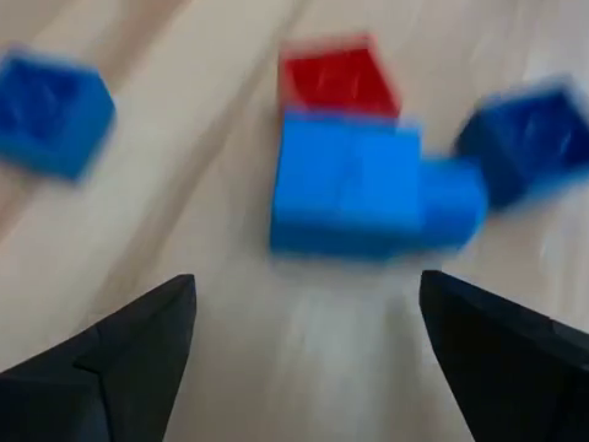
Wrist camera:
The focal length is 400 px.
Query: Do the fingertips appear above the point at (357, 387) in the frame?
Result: Yes.
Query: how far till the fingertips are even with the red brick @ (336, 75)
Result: 1.7 inches.
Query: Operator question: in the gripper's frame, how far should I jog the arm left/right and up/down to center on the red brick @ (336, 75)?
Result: 0.5 inches right, then 2.2 inches up.
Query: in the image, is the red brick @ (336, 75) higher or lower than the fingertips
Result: Higher.
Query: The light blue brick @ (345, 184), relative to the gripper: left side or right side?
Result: Right.
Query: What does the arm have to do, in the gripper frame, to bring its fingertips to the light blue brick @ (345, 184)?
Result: 0.4 inches right, then 1.1 inches up, then 0.3 inches forward.
